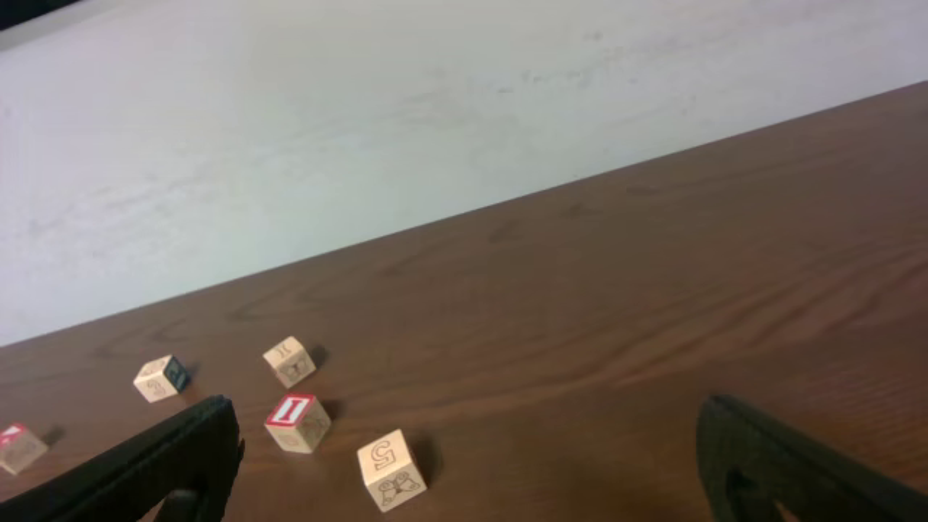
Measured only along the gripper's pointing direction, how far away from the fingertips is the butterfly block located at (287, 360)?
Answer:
About 26.2 cm.
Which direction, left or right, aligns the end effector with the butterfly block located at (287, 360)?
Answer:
Left.
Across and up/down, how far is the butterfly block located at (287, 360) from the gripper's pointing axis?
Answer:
15.1 cm to the left and 17.8 cm down.
